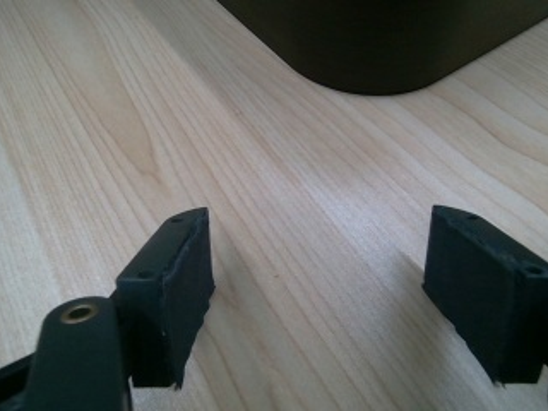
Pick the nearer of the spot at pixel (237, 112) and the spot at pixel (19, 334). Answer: Of the spot at pixel (237, 112) and the spot at pixel (19, 334), the one in front from the camera's view is the spot at pixel (19, 334).
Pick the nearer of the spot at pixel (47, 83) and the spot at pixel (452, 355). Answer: Of the spot at pixel (47, 83) and the spot at pixel (452, 355), the one in front from the camera's view is the spot at pixel (452, 355).
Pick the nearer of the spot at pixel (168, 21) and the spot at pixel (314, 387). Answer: Of the spot at pixel (168, 21) and the spot at pixel (314, 387), the one in front from the camera's view is the spot at pixel (314, 387).
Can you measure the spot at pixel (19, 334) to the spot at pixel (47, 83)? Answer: In the real scene, the spot at pixel (19, 334) and the spot at pixel (47, 83) are separated by 0.101 meters, point to point.
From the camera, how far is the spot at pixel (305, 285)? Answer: The spot at pixel (305, 285) is at a depth of 0.105 meters.
